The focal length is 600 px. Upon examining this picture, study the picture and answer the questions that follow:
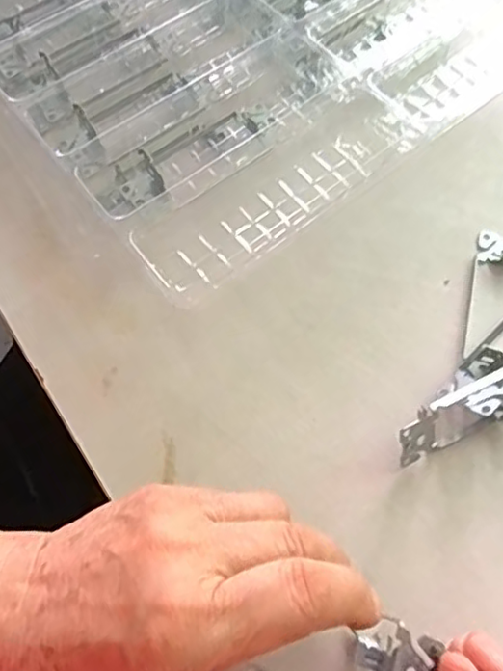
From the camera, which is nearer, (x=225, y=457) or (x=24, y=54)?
(x=225, y=457)

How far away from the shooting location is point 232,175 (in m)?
0.338

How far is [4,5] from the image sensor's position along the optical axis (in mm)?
373

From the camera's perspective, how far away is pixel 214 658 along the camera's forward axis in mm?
206

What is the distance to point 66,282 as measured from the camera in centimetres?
35.3

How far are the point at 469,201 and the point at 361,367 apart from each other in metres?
0.131

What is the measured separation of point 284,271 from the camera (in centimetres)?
35.1

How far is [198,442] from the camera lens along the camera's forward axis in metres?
0.319

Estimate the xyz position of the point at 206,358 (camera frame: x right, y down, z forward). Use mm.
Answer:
(-25, 12, 331)

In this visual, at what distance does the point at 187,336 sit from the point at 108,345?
0.046m

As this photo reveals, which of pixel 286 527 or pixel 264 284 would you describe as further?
pixel 264 284

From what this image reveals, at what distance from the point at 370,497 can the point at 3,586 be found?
17.0 centimetres

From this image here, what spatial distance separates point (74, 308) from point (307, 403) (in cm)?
14.4

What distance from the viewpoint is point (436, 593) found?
0.293 m

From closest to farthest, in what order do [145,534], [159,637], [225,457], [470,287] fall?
[159,637] < [145,534] < [225,457] < [470,287]

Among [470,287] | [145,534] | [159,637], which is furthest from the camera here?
[470,287]

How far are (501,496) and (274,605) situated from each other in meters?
0.151

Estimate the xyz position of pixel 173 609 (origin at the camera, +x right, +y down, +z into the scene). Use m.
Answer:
(-0.025, 0.087, 0.205)

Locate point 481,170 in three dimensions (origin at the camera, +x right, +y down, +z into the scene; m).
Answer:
(0.148, -0.107, 0.383)

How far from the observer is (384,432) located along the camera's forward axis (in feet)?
1.058

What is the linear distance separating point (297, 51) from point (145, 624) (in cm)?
32.5

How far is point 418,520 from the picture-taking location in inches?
11.99

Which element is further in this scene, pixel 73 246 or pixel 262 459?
pixel 73 246
